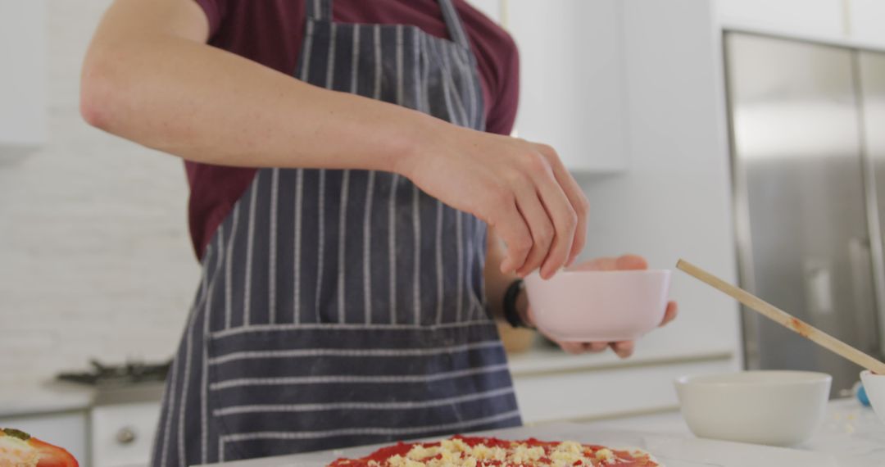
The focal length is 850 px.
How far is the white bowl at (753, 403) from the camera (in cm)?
79.6
